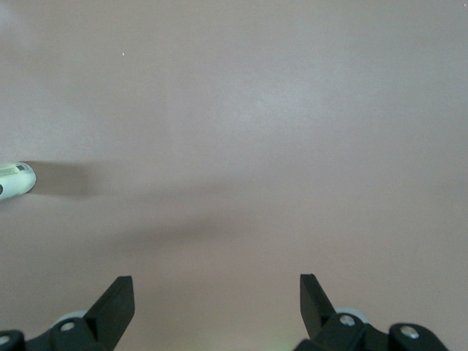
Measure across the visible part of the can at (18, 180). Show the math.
True size ≈ 7.1 cm
Edges: (18, 162), (18, 195)
Size in pixels = 195 - 162 = 33 px
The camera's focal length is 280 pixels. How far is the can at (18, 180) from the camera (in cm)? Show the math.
Distance from the camera = focal length · true size / size in pixels = 280 · 7.1 / 33 = 60.2 cm
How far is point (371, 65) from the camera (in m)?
0.600
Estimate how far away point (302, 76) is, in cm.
60.4
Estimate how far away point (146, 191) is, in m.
0.642
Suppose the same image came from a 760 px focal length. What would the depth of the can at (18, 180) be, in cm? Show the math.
Distance from the camera = focal length · true size / size in pixels = 760 · 7.1 / 33 = 163.5 cm
